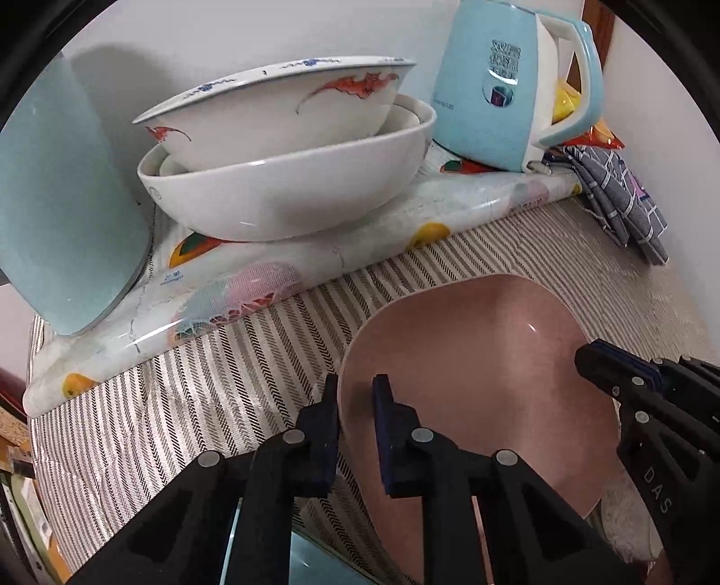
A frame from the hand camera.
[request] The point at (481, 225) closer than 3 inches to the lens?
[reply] Nope
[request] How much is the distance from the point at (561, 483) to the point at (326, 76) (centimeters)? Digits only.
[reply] 22.7
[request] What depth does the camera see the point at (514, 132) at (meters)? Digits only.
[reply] 0.194
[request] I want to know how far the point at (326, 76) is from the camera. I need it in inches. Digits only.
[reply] 3.1
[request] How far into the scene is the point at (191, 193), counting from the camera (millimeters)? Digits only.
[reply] 96
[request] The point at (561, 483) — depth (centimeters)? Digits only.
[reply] 9.9
